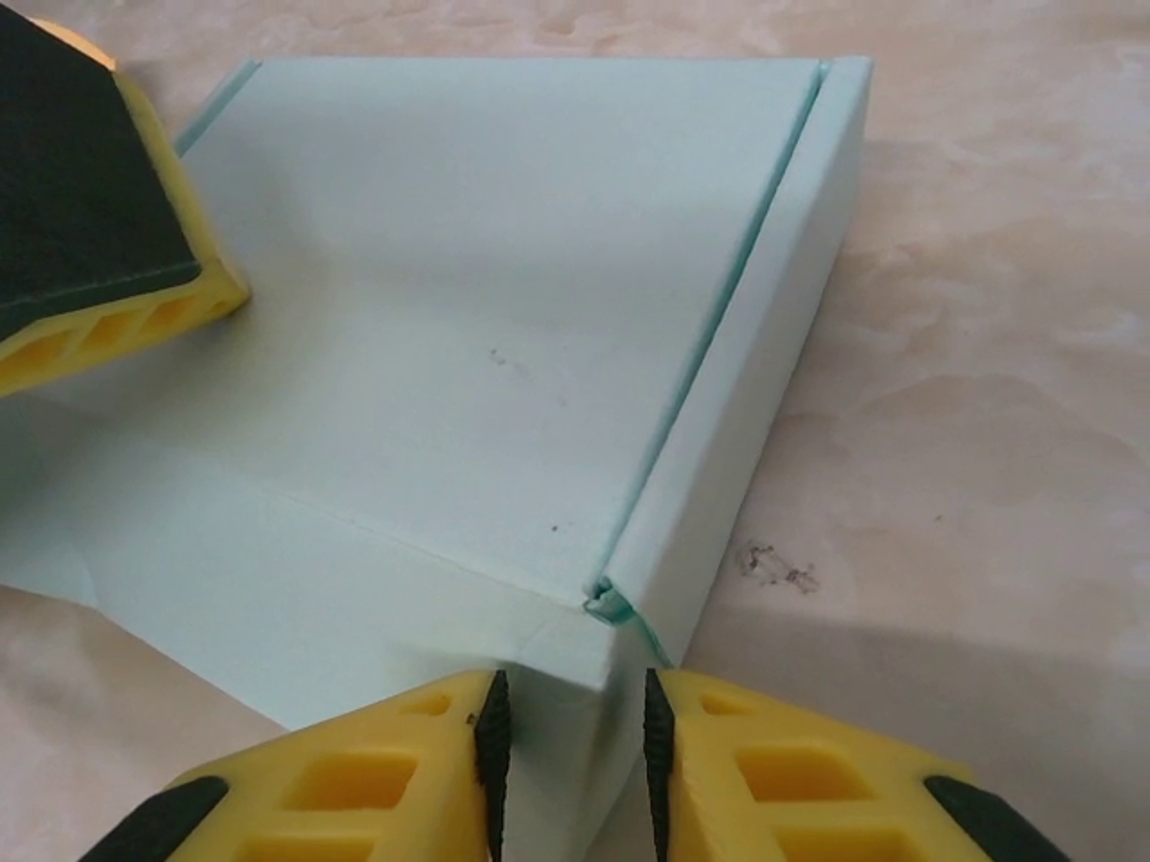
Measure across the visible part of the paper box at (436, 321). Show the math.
True span ≈ 13.1 cm
Endpoints: (258, 710), (556, 62)
Apparent span = sqrt((556 - 258)^2 + (710 - 62)^2) = 713 px
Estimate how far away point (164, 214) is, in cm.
9.8
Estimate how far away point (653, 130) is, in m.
0.124
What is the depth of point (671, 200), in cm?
11.5
